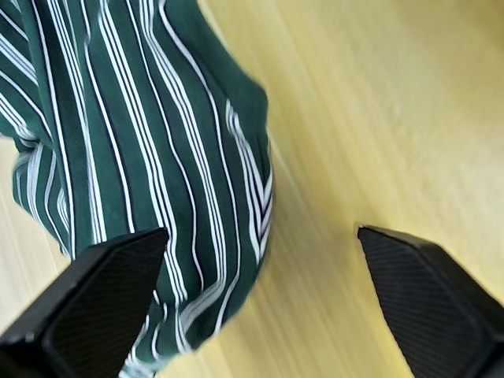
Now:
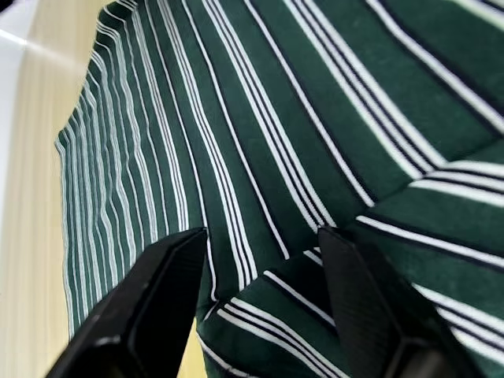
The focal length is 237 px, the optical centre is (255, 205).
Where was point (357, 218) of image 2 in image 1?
moved
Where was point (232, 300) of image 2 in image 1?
moved
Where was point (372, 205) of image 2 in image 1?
moved
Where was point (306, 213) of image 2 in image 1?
moved
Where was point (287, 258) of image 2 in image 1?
moved
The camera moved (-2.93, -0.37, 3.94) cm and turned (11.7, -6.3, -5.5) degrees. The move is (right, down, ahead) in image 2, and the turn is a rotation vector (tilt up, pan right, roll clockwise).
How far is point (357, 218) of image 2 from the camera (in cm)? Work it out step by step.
In image 1: it moved, so can't triangulate
Depth ~ 9.5 cm
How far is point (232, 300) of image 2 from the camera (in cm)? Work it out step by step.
In image 1: it moved, so can't triangulate
Depth ~ 12.0 cm
